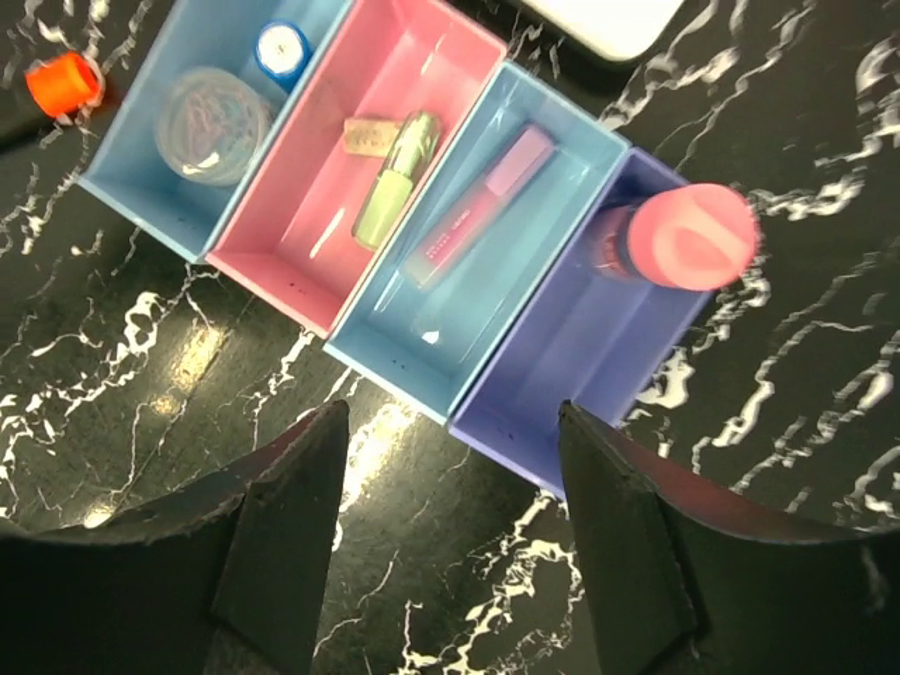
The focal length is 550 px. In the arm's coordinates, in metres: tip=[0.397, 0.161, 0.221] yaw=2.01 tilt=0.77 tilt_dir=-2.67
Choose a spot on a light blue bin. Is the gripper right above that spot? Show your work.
Light blue bin: pixel (423, 343)
Going straight down, the gripper lands at: (463, 341)
Gap right in the image ≈ -0.025 m
Gap up in the image ≈ -0.002 m
Image right, in the arm's axes = (cos(yaw), sin(yaw)) = (cos(2.01), sin(2.01)) = (-0.425, 0.905)
Image up, in the arm's axes = (-sin(yaw), cos(yaw)) = (-0.905, -0.425)
Move = gap right * image right + gap up * image up = -0.025 * (-0.425, 0.905) + (-0.002) * (-0.905, -0.425) = (0.012, -0.022) m
New position = tip + move = (0.397, 0.161) + (0.012, -0.022) = (0.409, 0.139) m
Length of the move = sqrt(0.012^2 + (-0.022)^2) = 0.025 m
Lined up (within 0.02 m)? 0.025 >= 0.02, so no
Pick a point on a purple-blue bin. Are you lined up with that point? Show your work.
Purple-blue bin: pixel (592, 336)
Going straight down, the gripper lands at: (463, 341)
Gap right in the image ≈ 0.082 m
Gap up in the image ≈ 0.002 m
Image right, in the arm's axes = (cos(yaw), sin(yaw)) = (cos(2.01), sin(2.01)) = (-0.425, 0.905)
Image up, in the arm's axes = (-sin(yaw), cos(yaw)) = (-0.905, -0.425)
Move = gap right * image right + gap up * image up = 0.082 * (-0.425, 0.905) + 0.002 * (-0.905, -0.425) = (-0.037, 0.073) m
New position = tip + move = (0.397, 0.161) + (-0.037, 0.073) = (0.360, 0.234) m
Length of the move = sqrt((-0.037)^2 + 0.073^2) = 0.082 m
Lined up (within 0.02 m)? 0.082 >= 0.02, so no
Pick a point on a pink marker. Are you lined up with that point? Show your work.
Pink marker: pixel (488, 196)
Going straight down, the gripper lands at: (463, 341)
Gap right in the image ≈ 0.017 m
Gap up in the image ≈ 0.087 m
Image right, in the arm's axes = (cos(yaw), sin(yaw)) = (cos(2.01), sin(2.01)) = (-0.425, 0.905)
Image up, in the arm's axes = (-sin(yaw), cos(yaw)) = (-0.905, -0.425)
Move = gap right * image right + gap up * image up = 0.017 * (-0.425, 0.905) + 0.087 * (-0.905, -0.425) = (-0.086, -0.022) m
New position = tip + move = (0.397, 0.161) + (-0.086, -0.022) = (0.311, 0.139) m
Length of the move = sqrt((-0.086)^2 + (-0.022)^2) = 0.089 m
Lined up (within 0.02 m)? 0.089 >= 0.02, so no
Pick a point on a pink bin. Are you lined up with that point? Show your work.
Pink bin: pixel (401, 56)
Going straight down, the gripper lands at: (463, 341)
Gap right in the image ≈ -0.035 m
Gap up in the image ≈ 0.171 m
Image right, in the arm's axes = (cos(yaw), sin(yaw)) = (cos(2.01), sin(2.01)) = (-0.425, 0.905)
Image up, in the arm's axes = (-sin(yaw), cos(yaw)) = (-0.905, -0.425)
Move = gap right * image right + gap up * image up = -0.035 * (-0.425, 0.905) + 0.171 * (-0.905, -0.425) = (-0.140, -0.104) m
New position = tip + move = (0.397, 0.161) + (-0.140, -0.104) = (0.257, 0.057) m
Length of the move = sqrt((-0.140)^2 + (-0.104)^2) = 0.174 m
Lined up (within 0.02 m)? 0.174 >= 0.02, so no
